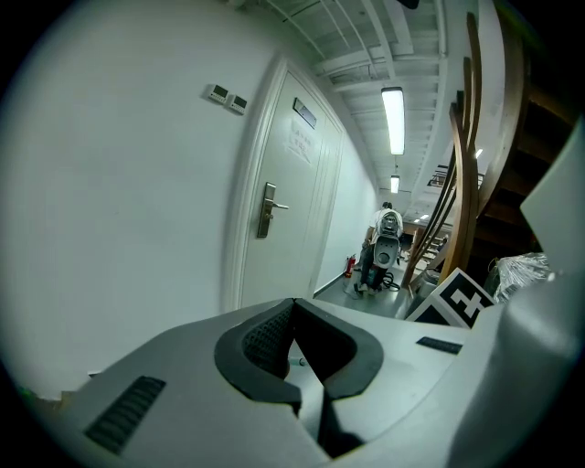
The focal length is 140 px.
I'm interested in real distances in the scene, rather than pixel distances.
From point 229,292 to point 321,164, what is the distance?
141.2cm

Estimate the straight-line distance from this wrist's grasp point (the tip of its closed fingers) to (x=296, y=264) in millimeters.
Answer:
1310

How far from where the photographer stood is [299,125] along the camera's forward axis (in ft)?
3.17

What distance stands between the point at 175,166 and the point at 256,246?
664mm

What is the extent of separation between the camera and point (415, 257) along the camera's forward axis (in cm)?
254.2

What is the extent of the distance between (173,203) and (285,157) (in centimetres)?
78.8

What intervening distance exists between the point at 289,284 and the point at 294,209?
2.505 feet

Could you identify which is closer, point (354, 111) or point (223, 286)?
point (223, 286)

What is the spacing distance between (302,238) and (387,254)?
58.98 inches

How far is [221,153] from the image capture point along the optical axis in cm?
61.1

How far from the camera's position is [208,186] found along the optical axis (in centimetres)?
61.2

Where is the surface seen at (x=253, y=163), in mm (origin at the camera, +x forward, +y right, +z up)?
(741, -228, 413)

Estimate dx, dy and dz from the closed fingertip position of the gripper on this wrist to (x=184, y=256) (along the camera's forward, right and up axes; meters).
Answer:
(0.475, -0.553, -0.061)

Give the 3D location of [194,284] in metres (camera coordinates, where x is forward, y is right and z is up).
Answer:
(0.647, -0.546, -0.284)

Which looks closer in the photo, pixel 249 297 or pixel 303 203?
pixel 249 297

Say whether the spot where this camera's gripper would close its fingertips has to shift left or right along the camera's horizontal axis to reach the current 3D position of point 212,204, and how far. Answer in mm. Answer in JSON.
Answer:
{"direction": "left", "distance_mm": 423}

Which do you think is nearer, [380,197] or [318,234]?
[318,234]

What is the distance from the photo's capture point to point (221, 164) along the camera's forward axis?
2.060 feet

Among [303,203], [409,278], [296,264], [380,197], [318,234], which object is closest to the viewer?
[303,203]

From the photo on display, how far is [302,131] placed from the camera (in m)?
1.01

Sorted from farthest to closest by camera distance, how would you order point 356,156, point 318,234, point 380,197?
point 380,197, point 356,156, point 318,234

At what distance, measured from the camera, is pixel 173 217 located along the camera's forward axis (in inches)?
20.22

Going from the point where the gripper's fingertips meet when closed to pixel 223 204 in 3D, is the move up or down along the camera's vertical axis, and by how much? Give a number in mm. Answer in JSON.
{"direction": "up", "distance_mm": 213}

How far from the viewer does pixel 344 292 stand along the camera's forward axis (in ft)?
7.40

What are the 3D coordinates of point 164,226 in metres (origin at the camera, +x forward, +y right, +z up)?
(0.491, -0.574, 0.033)

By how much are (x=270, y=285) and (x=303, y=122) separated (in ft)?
4.75

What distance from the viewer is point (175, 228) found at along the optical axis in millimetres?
532
